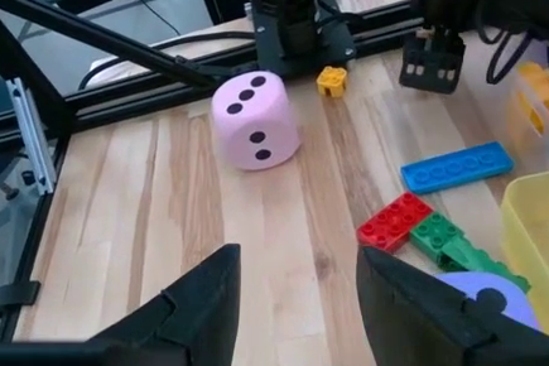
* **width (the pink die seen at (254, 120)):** 3.1 inches
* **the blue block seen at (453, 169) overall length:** 3.9 inches
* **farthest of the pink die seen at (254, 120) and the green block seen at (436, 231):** the pink die
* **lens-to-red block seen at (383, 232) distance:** 14.4 inches
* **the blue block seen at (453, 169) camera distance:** 15.6 inches
